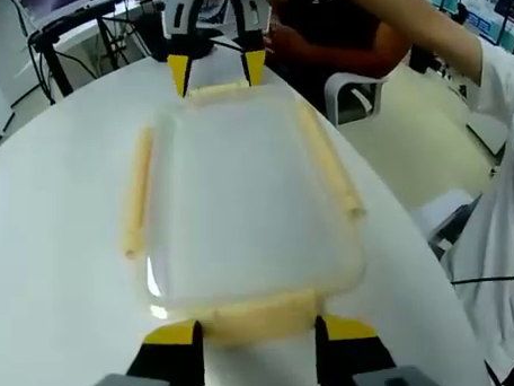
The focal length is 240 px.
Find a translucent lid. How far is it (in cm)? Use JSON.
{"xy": [247, 221], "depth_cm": 15.4}
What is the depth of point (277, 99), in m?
0.222
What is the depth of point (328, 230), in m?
0.148
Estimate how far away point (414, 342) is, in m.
0.105
